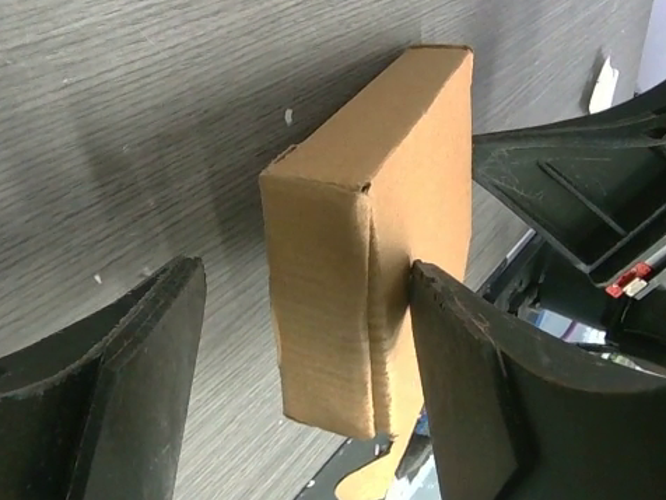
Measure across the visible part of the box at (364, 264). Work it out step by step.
Real size ~ 10.8 cm
Opposite edges: (363, 437), (366, 86)
Size in pixels = sqrt((366 - 363)**2 + (437 - 86)**2) = 351 px
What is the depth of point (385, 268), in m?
0.133
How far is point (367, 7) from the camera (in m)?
0.203
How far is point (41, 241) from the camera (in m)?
0.133
